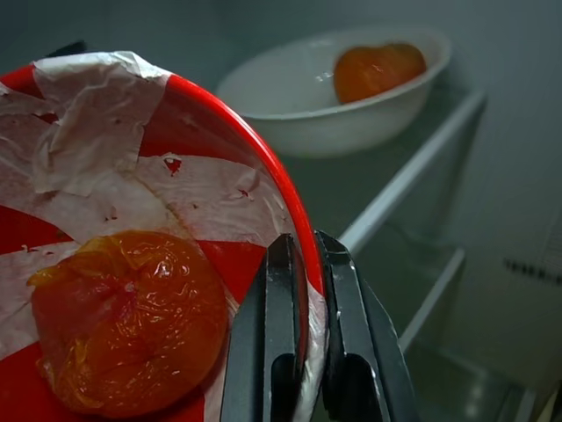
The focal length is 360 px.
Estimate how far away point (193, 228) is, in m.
0.136
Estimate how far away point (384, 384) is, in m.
0.063
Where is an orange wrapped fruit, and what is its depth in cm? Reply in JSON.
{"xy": [126, 330], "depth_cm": 11.4}
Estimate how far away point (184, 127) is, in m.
0.106
